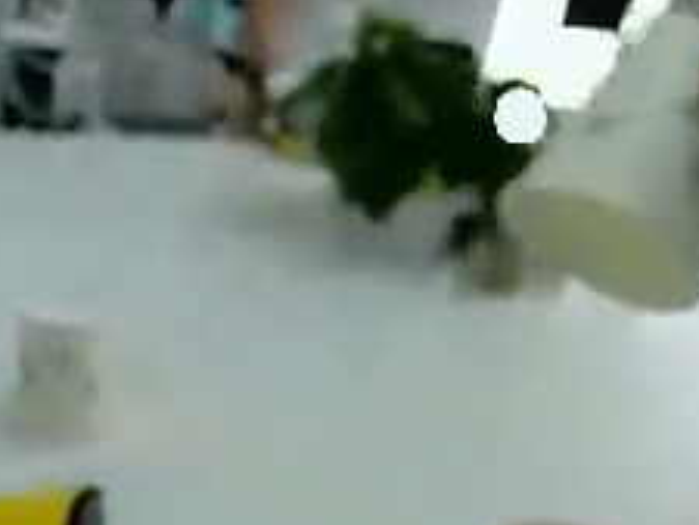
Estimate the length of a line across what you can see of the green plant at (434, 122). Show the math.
True span ≈ 22.9 cm
Opposite edges: (354, 203), (481, 76)
Span in the image = sqrt((481 - 354)^2 + (203 - 76)^2) = 180 px
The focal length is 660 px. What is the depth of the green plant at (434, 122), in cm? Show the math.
Depth = focal length * true span / span in the image = 660 * 22.9 / 180 = 84.0 cm
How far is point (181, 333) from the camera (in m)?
0.529
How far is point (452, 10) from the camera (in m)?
5.794
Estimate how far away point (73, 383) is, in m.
0.337
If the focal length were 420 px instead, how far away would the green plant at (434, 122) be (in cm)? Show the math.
Depth = focal length * true span / span in the image = 420 * 22.9 / 180 = 53.4 cm
